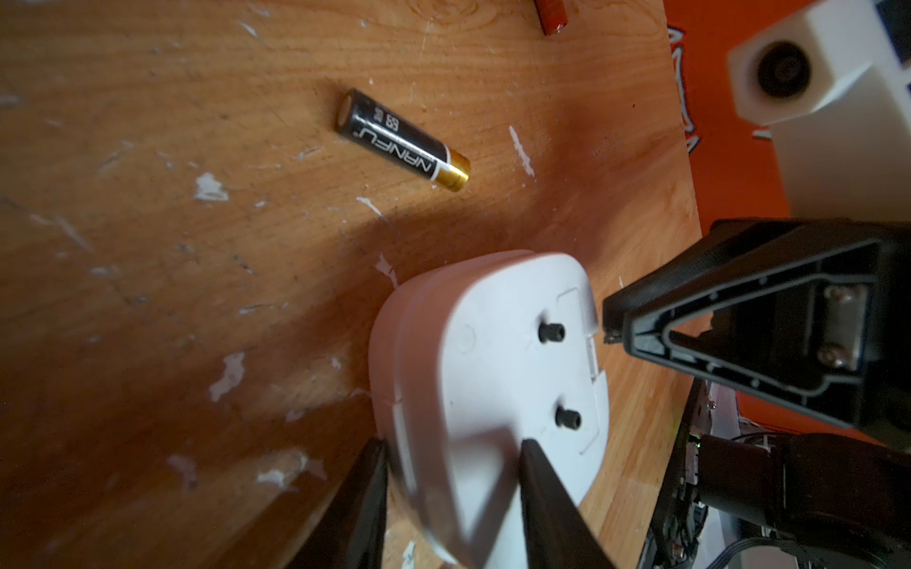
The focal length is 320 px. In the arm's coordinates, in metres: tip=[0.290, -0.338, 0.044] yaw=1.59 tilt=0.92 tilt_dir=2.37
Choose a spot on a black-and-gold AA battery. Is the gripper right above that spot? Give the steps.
Black-and-gold AA battery: at (375, 127)
Where the gripper would land: (461, 455)
Gap right in the picture ≈ -0.025 m
Gap up in the picture ≈ 0.093 m
Picture right, in the arm's axes = (cos(yaw), sin(yaw)) = (cos(1.59), sin(1.59)) = (-0.019, 1.000)
Picture up, in the arm's axes = (-sin(yaw), cos(yaw)) = (-1.000, -0.019)
Move = gap right · picture right + gap up · picture up = -0.025 · (-0.019, 1.000) + 0.093 · (-1.000, -0.019) = (-0.093, -0.027) m
Target = tip + move = (0.290, -0.338) + (-0.093, -0.027) = (0.197, -0.365) m
Distance to move = √((-0.093)² + (-0.027)²) = 0.097 m
Lined up (within 0.02 m)? 0.097 ≥ 0.02, so no
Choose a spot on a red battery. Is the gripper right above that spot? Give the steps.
Red battery: at (552, 26)
Where the gripper would land: (461, 455)
Gap right in the picture ≈ 0.088 m
Gap up in the picture ≈ 0.199 m
Picture right, in the arm's axes = (cos(yaw), sin(yaw)) = (cos(1.59), sin(1.59)) = (-0.019, 1.000)
Picture up, in the arm's axes = (-sin(yaw), cos(yaw)) = (-1.000, -0.019)
Move = gap right · picture right + gap up · picture up = 0.088 · (-0.019, 1.000) + 0.199 · (-1.000, -0.019) = (-0.201, 0.084) m
Target = tip + move = (0.290, -0.338) + (-0.201, 0.084) = (0.089, -0.254) m
Distance to move = √((-0.201)² + 0.084²) = 0.218 m
Lined up (within 0.02 m)? 0.218 ≥ 0.02, so no
